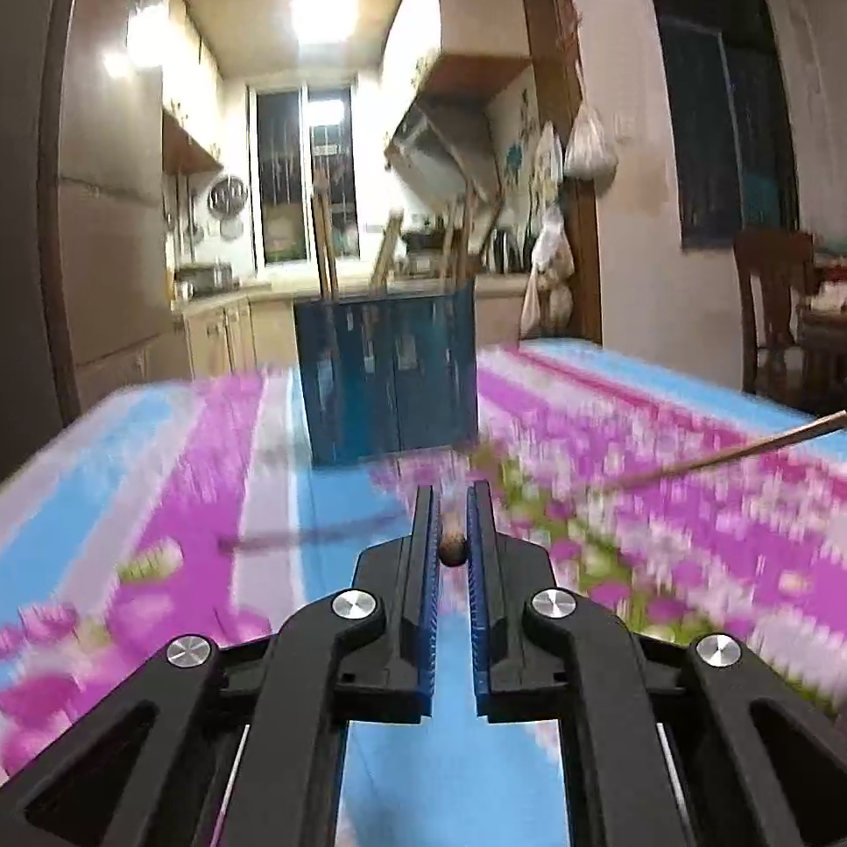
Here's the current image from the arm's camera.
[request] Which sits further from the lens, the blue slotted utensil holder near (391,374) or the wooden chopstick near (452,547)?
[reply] The blue slotted utensil holder
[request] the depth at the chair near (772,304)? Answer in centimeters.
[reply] 184.9 centimeters
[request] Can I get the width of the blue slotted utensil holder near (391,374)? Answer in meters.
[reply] 0.145 meters
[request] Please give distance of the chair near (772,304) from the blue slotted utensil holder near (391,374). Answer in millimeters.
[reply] 1954 millimeters
